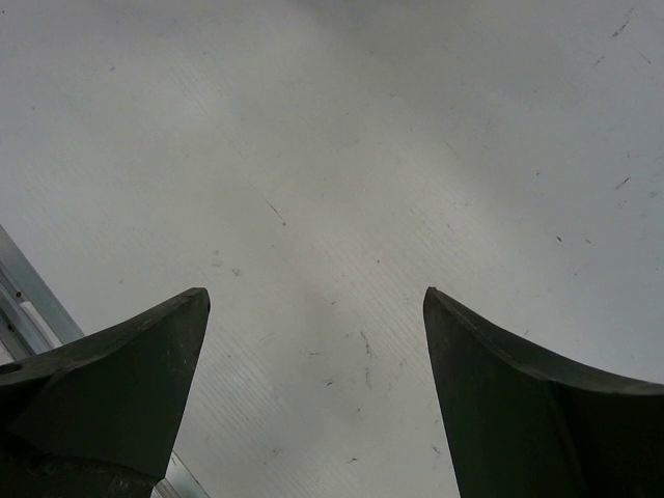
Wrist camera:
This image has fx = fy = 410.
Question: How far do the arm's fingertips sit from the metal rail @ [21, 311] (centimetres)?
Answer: 24.9 centimeters

